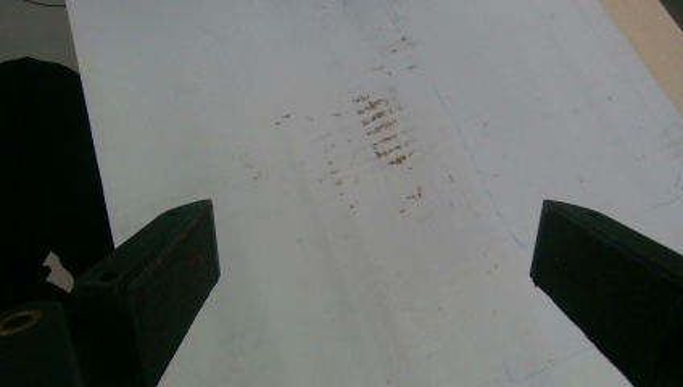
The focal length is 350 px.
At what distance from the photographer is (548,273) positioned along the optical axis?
0.091 metres

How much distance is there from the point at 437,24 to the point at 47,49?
1.290 meters

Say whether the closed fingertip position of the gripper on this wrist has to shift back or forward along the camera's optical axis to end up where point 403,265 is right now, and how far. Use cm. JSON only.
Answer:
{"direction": "forward", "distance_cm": 16.5}

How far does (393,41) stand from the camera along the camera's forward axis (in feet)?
1.102

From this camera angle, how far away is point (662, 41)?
347 mm

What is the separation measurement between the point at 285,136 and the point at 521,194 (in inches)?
8.18

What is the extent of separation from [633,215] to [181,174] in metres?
0.385

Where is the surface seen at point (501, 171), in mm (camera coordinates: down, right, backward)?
(-18, 139, -302)

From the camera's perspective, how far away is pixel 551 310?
0.271 m

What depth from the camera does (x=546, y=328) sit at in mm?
267

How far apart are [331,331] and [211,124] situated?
0.656 feet

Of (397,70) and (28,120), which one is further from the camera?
(28,120)

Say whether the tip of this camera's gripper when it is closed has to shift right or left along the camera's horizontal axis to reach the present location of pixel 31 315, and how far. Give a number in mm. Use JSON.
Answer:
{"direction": "left", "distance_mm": 58}

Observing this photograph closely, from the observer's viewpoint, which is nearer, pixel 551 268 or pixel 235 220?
pixel 551 268

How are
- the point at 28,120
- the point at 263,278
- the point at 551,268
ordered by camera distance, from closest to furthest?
the point at 551,268 < the point at 263,278 < the point at 28,120

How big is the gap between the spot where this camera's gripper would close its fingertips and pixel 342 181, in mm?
184

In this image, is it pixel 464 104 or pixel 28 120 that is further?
pixel 28 120

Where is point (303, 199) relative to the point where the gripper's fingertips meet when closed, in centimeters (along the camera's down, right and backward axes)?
(-0.1, -4.0, -17.8)

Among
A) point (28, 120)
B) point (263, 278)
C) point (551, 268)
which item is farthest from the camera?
point (28, 120)

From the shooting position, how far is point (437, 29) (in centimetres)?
34.1

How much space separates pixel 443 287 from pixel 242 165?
0.632 feet

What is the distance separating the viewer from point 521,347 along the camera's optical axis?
10.34 inches

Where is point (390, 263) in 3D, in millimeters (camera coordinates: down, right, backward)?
(56, 39, -278)

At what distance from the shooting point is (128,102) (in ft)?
1.020

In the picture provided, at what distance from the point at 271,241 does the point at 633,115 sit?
348mm

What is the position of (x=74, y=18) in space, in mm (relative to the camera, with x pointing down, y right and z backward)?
(-167, -255, -333)

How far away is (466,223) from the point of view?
289 millimetres
